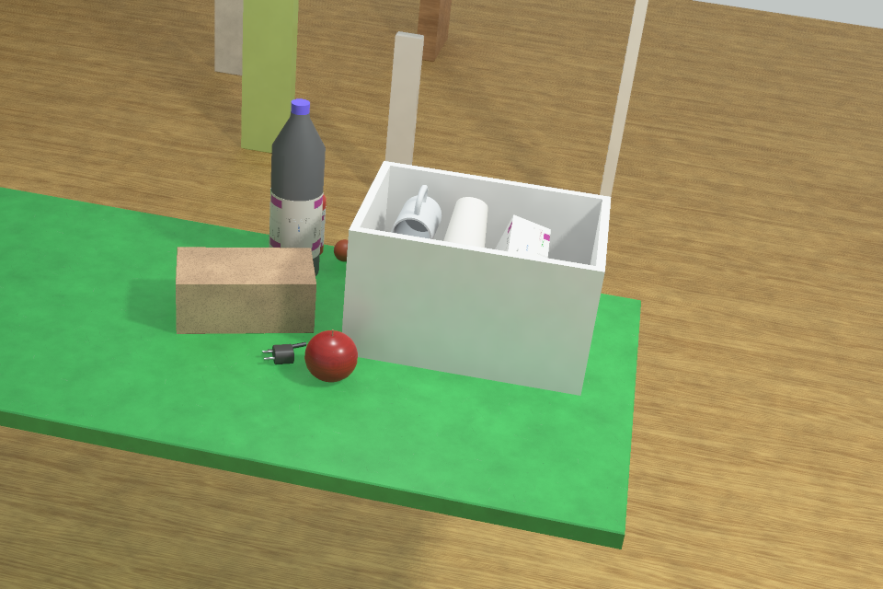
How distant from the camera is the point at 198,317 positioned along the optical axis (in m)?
1.845

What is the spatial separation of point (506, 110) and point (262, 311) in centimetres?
278.3

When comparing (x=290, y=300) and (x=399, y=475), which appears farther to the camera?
(x=290, y=300)

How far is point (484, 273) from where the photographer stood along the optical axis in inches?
68.57

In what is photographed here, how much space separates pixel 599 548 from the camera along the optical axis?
2.439 metres

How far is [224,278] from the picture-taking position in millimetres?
1837

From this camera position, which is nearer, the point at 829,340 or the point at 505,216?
the point at 505,216

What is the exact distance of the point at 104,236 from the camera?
82.58 inches

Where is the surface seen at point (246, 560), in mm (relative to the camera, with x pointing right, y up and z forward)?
(-382, -520, 2306)

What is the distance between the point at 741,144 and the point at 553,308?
2.909m

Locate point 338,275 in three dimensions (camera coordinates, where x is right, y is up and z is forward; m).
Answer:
(-0.179, 0.033, 2.063)

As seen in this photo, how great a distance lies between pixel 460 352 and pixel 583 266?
0.794ft

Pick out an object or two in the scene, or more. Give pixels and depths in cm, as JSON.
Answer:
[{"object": "box", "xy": [245, 290], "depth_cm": 183.4}, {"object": "mug", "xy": [420, 213], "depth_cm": 186.4}]

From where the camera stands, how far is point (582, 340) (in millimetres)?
1772

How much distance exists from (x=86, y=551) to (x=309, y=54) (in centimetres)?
292.8

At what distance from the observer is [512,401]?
1788 mm

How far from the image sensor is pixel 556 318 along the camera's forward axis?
176.0 centimetres
